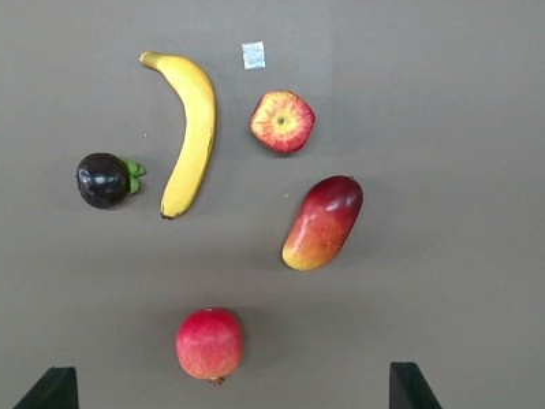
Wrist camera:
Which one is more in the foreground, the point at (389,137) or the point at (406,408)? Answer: the point at (406,408)
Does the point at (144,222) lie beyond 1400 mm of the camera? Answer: no
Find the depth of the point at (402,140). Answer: about 628 mm
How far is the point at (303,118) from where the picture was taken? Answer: about 561 mm
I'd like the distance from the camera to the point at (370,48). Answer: about 612 mm
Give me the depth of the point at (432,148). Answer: about 631 mm
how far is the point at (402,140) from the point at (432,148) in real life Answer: about 38 mm
